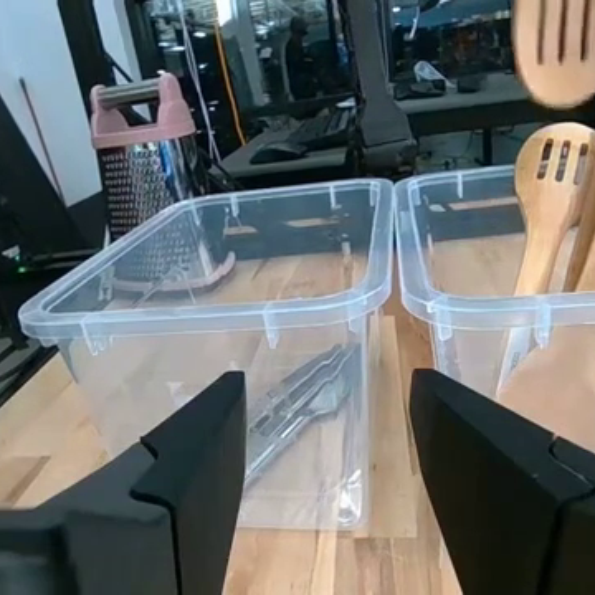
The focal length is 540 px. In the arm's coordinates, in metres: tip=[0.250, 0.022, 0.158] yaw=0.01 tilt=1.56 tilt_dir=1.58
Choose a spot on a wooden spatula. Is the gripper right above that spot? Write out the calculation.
Wooden spatula: at (557, 390)
Spot straight below the gripper: below the picture
Offset right in the picture ~ 0.088 m
Offset up in the picture ~ 0.084 m
Picture right, in the arm's axes = (cos(yaw), sin(yaw)) = (cos(0.01), sin(0.01)) = (1.000, 0.010)
Picture up, in the arm's axes = (-sin(yaw), cos(yaw)) = (-0.010, 1.000)
Move = offset right * picture right + offset up * picture up = 0.088 * (1.000, 0.010) + 0.084 * (-0.010, 1.000) = (0.087, 0.085) m
Goal = tip + move = (0.250, 0.022) + (0.087, 0.085) = (0.337, 0.107) m
Distance to move = sqrt(0.087**2 + 0.085**2) = 0.122 m
Lined up (within 0.02 m)? 0.122 >= 0.02, so no
